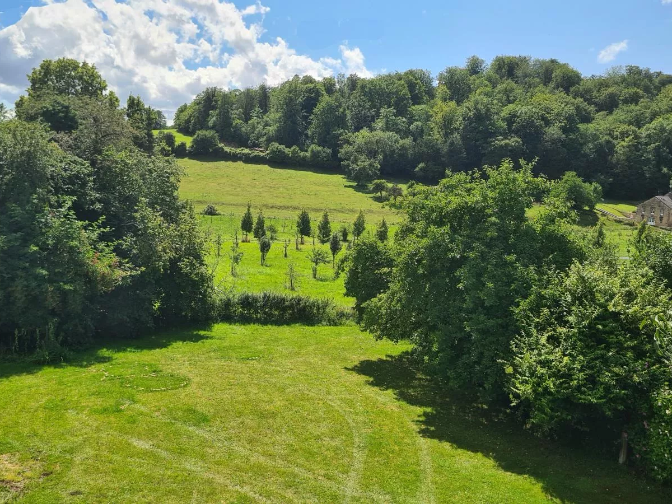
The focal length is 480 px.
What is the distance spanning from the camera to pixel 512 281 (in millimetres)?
14115

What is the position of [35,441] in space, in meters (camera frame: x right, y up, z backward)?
(-7.46, -4.68, -11.71)

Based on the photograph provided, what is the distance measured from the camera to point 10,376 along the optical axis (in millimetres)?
15751

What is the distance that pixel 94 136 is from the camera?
25.0 meters

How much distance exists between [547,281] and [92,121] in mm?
24410

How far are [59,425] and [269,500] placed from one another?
6403 mm

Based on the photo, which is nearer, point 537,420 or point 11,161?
point 537,420

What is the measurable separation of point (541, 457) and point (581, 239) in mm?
7616

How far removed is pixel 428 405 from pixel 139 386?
9.56 meters

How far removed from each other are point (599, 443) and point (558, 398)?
2.70 m

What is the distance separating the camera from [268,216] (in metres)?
60.9

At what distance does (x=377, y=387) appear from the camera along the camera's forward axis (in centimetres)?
1754

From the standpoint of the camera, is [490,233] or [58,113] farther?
[58,113]

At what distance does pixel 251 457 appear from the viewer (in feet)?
38.7

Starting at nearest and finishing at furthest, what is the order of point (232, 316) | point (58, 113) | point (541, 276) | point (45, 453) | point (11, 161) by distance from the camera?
point (45, 453) → point (541, 276) → point (11, 161) → point (232, 316) → point (58, 113)

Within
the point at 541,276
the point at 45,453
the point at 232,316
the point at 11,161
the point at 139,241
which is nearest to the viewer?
the point at 45,453

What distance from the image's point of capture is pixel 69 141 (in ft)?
79.8

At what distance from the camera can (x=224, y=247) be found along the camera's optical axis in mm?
42101

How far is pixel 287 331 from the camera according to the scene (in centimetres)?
2472

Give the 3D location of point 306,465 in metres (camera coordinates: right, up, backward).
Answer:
(-0.72, -5.19, -11.66)

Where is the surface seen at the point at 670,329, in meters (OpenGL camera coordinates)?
(3.41, -0.79, -4.99)

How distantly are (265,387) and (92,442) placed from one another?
590cm

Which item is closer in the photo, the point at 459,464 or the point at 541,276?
the point at 459,464
